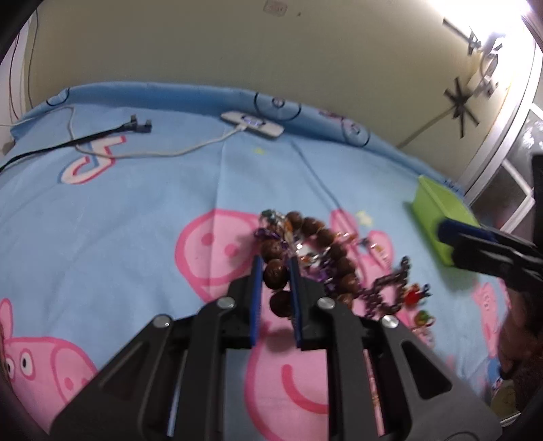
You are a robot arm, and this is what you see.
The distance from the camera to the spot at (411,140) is 16.2 inches.
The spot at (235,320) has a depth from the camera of 2.8 inches.
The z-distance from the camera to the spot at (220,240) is 6.1 inches.
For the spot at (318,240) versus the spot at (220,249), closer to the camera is the spot at (220,249).
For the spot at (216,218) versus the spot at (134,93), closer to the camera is the spot at (216,218).
